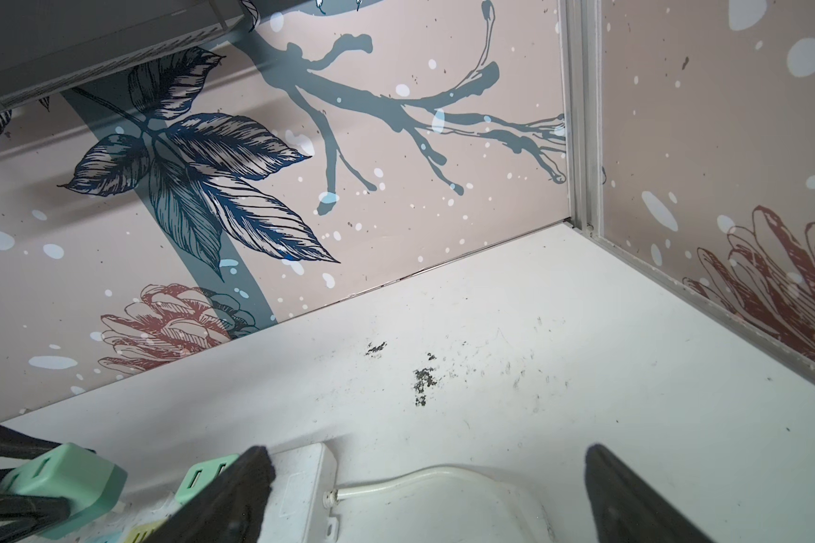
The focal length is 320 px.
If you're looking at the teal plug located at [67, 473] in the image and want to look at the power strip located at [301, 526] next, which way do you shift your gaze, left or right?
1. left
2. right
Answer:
2. right
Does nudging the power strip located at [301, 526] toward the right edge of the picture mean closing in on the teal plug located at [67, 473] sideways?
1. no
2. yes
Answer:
1. no
